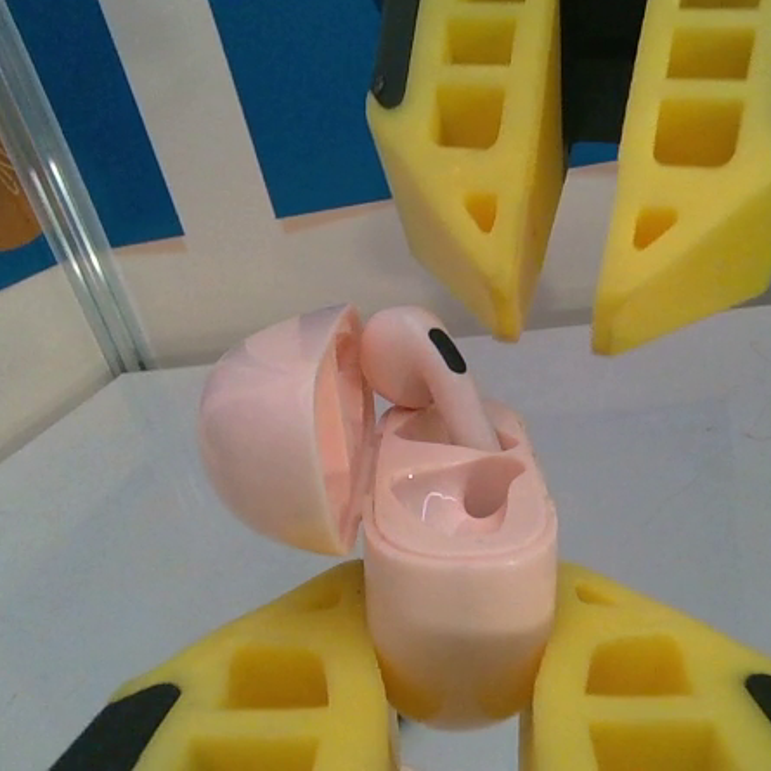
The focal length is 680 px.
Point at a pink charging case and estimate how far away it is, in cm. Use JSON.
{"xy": [460, 524], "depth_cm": 7.2}
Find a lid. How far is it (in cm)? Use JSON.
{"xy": [286, 406], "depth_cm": 7.6}
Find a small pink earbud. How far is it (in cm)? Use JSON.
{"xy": [413, 364], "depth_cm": 8.6}
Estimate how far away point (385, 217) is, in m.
0.666
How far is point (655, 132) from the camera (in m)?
0.097
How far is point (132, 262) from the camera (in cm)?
75.4
